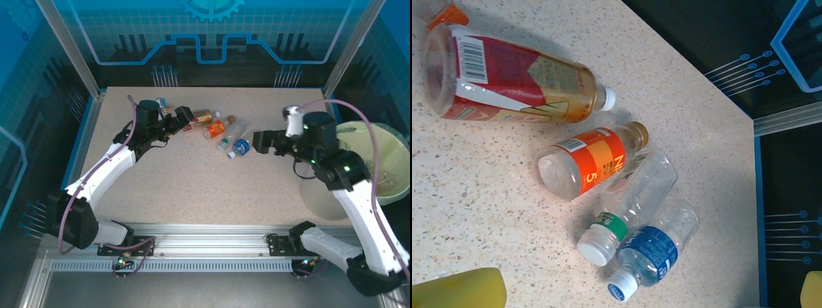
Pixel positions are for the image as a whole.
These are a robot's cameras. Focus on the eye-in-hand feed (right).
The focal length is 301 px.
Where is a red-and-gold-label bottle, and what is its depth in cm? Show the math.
Location: (510, 87)
Edges: (517, 121), (521, 46)
Span in pixels = √((521 − 517)² + (121 − 46)²) = 75 px
Real span ≈ 6.6 cm
Depth = focal length × real span / span in pixels = 301 × 6.6 / 75 = 26.5 cm
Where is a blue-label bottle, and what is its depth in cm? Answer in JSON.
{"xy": [652, 253], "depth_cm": 35.2}
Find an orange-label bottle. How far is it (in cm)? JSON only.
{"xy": [590, 160], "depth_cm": 29.8}
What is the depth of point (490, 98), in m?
0.236
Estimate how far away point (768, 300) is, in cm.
73.6
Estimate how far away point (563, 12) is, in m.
0.380
